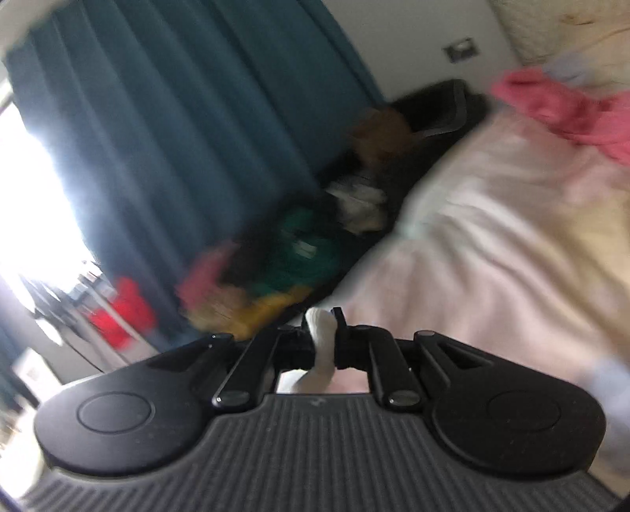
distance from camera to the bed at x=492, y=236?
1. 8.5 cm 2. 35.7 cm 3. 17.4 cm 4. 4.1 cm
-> 2.
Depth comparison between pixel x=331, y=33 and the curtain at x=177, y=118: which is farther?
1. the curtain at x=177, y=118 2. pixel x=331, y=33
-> 2.
